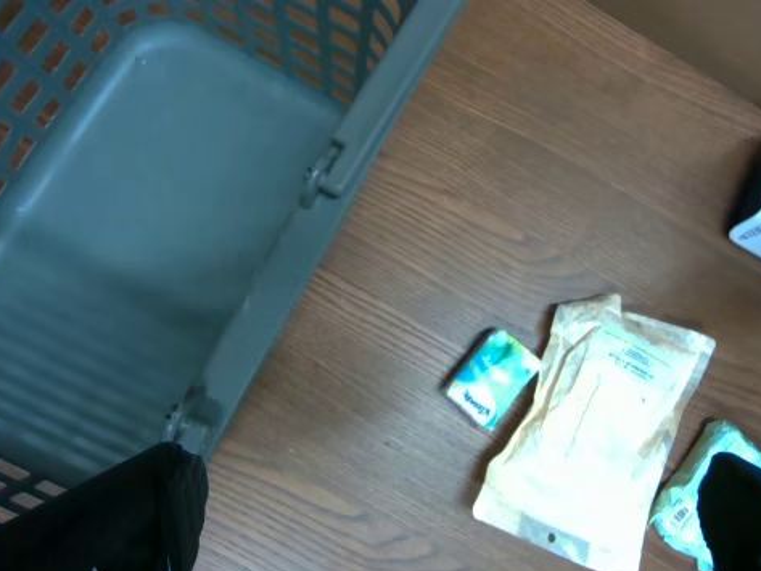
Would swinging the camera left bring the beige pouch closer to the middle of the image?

No

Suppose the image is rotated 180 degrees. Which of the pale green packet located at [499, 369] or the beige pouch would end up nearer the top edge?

The beige pouch

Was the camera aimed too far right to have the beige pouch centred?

No

